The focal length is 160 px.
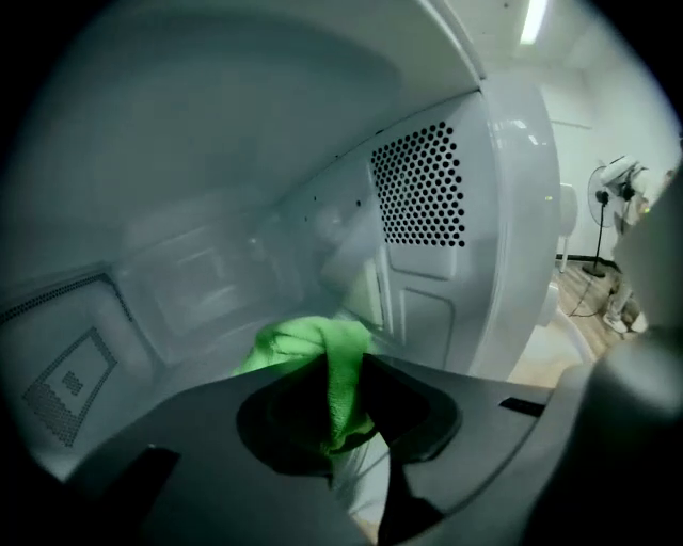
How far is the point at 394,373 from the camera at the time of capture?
3.22 inches
